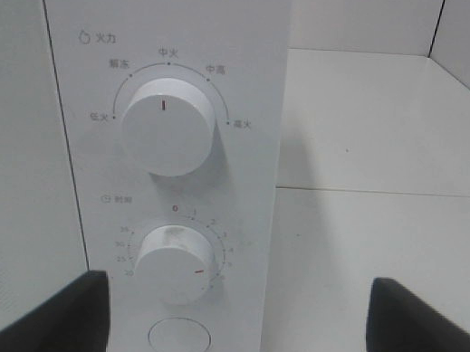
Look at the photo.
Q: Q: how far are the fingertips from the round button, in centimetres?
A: 15.4
